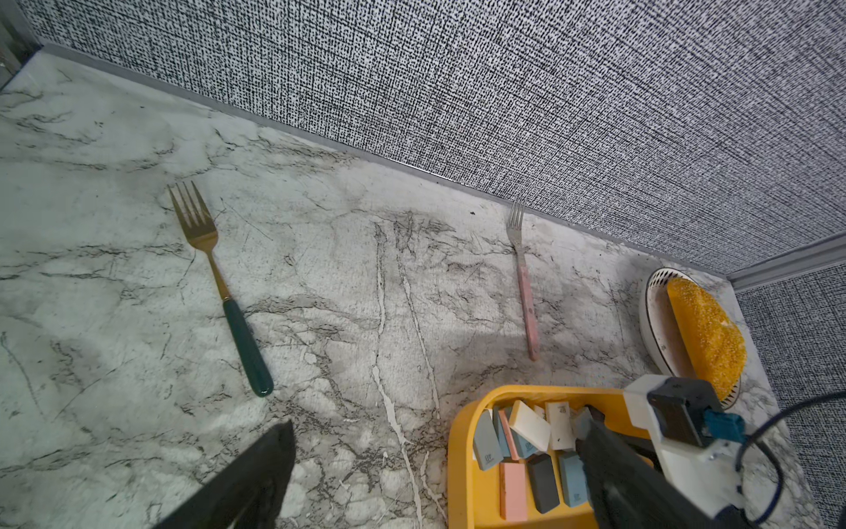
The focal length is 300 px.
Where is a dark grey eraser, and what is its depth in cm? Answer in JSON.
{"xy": [486, 443], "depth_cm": 27.9}
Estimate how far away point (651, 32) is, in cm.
28.8
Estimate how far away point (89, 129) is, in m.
0.263
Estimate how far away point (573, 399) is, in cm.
31.3
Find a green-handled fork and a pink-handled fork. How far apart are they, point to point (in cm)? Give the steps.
Green-handled fork: pixel (195, 221), depth ≈ 26.7 cm
Pink-handled fork: pixel (515, 217), depth ≈ 43.2 cm
Gap across the image ≈ 33.8 cm
Depth gap = 43.2 − 26.7 = 16.5 cm
Straight-line distance = √(gap across the image² + depth gap²) = √(33.8² + 16.5²) = 37.6 cm
